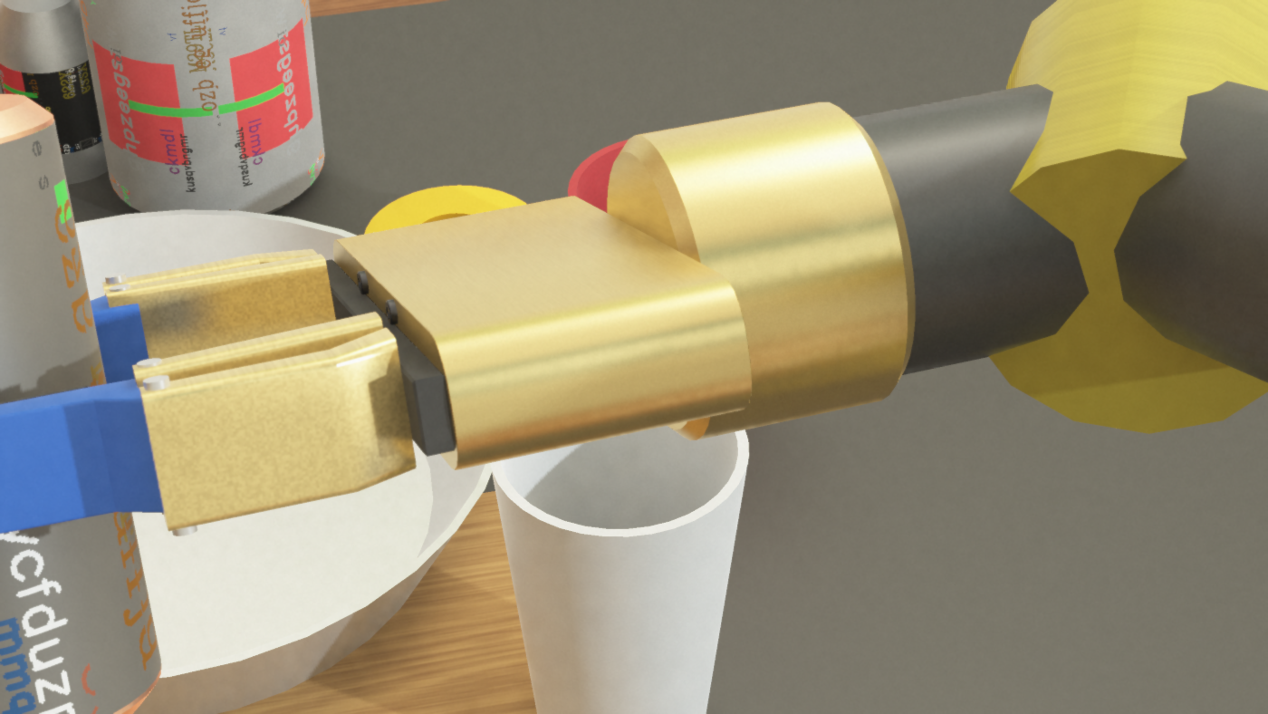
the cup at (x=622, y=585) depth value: 634 mm
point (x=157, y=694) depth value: 688 mm
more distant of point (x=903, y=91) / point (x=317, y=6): Point (x=317, y=6)
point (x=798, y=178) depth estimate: 464 mm
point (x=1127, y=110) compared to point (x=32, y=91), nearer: Point (x=1127, y=110)
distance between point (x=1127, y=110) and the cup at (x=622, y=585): 222 mm
